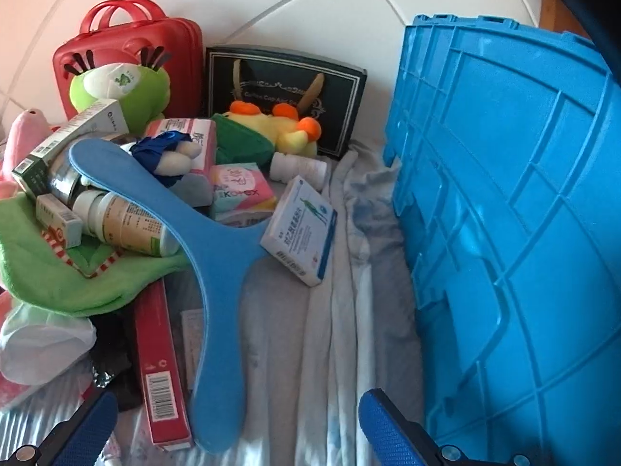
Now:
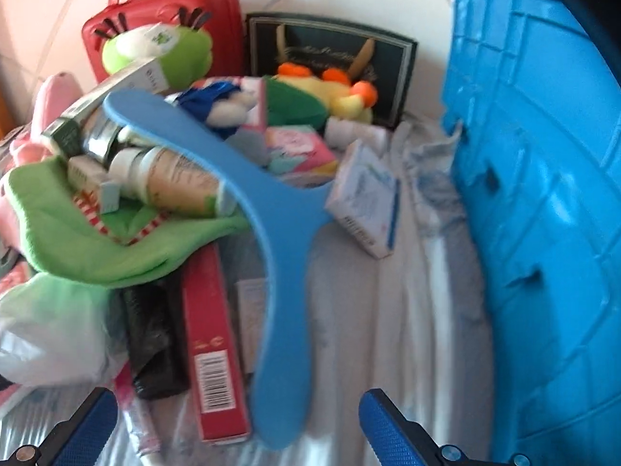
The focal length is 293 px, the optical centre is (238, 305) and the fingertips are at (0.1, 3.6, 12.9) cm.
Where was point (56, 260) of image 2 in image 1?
[30, 289]
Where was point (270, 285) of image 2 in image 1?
[206, 315]
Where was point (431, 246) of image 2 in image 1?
[359, 273]
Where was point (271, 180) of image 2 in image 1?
[209, 223]
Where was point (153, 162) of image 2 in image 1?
[108, 205]
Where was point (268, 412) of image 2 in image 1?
[207, 421]
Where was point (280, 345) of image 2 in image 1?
[214, 366]
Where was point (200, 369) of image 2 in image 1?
[150, 386]
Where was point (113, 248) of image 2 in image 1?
[77, 280]
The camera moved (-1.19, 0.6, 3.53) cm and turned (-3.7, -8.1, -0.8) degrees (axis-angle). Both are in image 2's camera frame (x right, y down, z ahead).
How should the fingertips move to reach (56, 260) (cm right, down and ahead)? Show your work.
Match in image 1: (30, 289)
Lens distortion: too large to triangulate
Depth by eye ≈ 14.4 cm
Right of the camera ≈ -10.5 cm
Down from the camera ≈ -2.6 cm
Offset = (right, down, depth) - fingertips = (-10.5, -2.6, 14.4) - (0.1, 3.6, 12.9) = (-10.6, -6.2, 1.5) cm
Between the fingers? no
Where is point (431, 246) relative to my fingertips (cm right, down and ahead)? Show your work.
Match in image 1: (359, 273)
Lens distortion: too large to triangulate
Depth by eye ≈ 21.0 cm
Right of the camera ≈ 16.8 cm
Down from the camera ≈ -5.1 cm
Offset = (right, down, depth) - fingertips = (16.8, -5.1, 21.0) - (0.1, 3.6, 12.9) = (16.7, -8.7, 8.1) cm
Between the fingers? no
